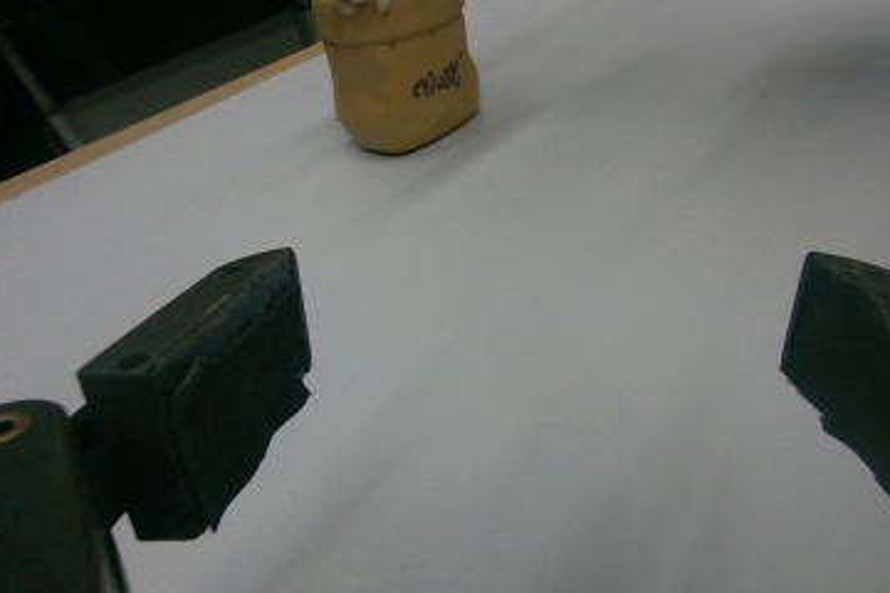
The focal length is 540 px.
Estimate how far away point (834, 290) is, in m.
0.082
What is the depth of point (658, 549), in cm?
13.2
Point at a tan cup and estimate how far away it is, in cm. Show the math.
Pixel: (399, 53)
Edge pixels: (333, 81), (467, 57)
Apparent span = √((467 - 333)² + (81 - 57)²) = 136 px
Physical span ≈ 7.3 cm
Distance = focal length · physical span / apparent span = 540 · 7.3 / 136 = 29.0 cm
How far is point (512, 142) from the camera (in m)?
0.297
